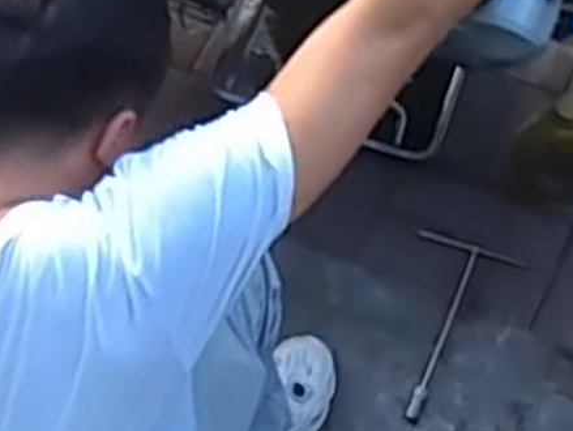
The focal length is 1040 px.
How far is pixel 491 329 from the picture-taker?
1541 millimetres

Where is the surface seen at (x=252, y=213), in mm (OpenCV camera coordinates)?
(-26, -1, 855)

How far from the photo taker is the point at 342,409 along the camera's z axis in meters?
1.500

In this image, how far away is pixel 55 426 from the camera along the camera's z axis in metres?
0.870

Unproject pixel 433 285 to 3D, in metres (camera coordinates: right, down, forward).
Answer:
(0.226, 0.107, 1.583)

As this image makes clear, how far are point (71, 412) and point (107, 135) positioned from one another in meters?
0.232

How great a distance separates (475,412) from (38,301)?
82.4cm

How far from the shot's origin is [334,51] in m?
0.871

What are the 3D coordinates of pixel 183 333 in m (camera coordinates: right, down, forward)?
(-0.083, 0.097, 0.870)

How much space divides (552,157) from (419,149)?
0.213 m

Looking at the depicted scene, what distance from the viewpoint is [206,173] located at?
84.1 centimetres

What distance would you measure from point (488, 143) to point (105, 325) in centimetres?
94.4

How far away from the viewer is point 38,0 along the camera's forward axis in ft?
2.790

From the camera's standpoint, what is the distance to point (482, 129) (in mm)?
1649

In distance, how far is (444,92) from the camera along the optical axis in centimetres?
167.1

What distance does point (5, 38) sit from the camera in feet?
2.753
